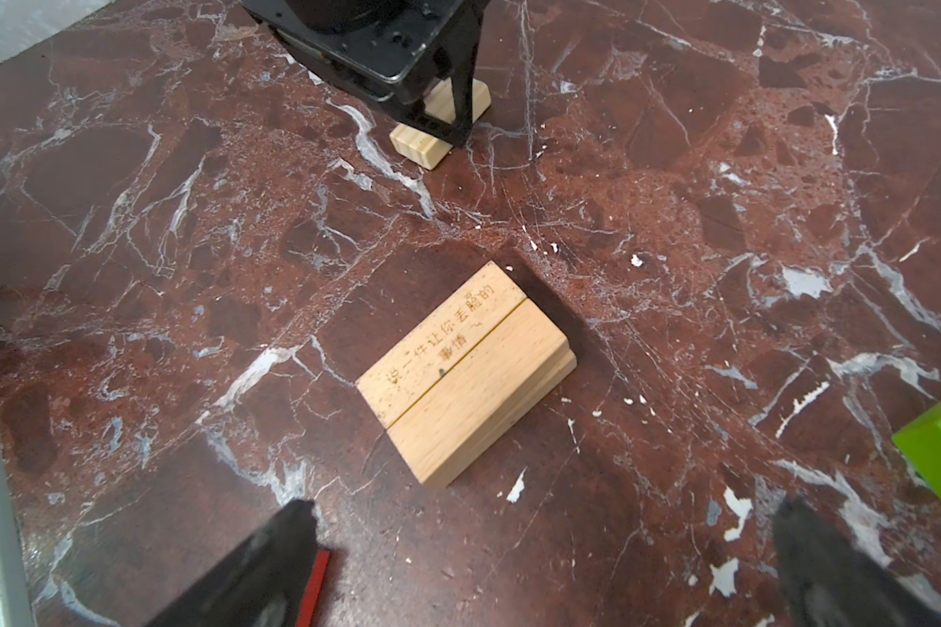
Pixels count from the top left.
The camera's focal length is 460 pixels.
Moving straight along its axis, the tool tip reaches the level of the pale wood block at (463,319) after 10.5 cm.
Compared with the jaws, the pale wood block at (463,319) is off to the left.
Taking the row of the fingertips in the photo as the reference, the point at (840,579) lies below it.
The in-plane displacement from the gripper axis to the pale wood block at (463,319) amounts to 3.1 cm to the left and 2.3 cm down.
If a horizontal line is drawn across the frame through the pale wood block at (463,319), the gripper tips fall below it.
